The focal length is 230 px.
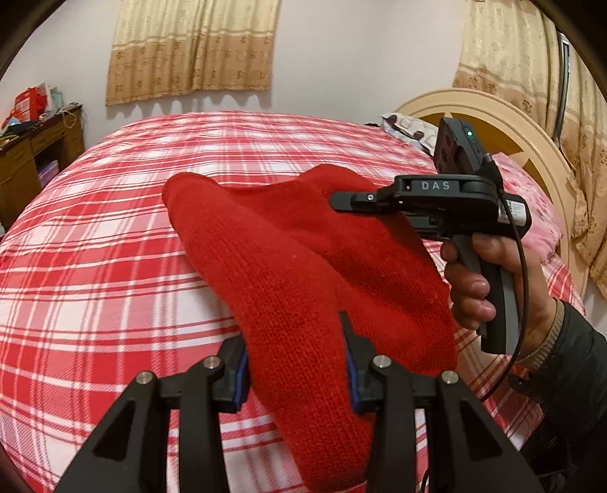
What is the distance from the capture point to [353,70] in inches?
63.19

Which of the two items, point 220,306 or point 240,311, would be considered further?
point 220,306

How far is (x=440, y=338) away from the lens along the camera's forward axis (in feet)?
0.448

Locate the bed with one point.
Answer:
[95, 266]

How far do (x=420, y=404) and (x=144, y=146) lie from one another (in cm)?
73.8

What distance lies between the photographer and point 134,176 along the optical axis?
0.357 m

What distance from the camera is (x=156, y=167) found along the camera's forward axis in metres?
0.394

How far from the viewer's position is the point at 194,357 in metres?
0.161

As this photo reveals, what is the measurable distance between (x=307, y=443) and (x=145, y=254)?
0.827 feet

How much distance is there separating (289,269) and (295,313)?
0.021 m

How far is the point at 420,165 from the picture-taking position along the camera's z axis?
27.63 inches

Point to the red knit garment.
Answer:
(304, 266)

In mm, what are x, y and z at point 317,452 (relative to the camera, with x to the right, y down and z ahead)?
(8, 73, 65)

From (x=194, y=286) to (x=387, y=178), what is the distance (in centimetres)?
50.5

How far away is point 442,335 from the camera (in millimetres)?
137

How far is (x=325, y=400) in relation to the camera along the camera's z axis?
0.073m

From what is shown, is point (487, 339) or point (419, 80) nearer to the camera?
point (487, 339)

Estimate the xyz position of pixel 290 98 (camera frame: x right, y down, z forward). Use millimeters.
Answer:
(-59, -1439, 1719)

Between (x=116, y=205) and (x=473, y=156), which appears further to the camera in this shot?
(x=116, y=205)
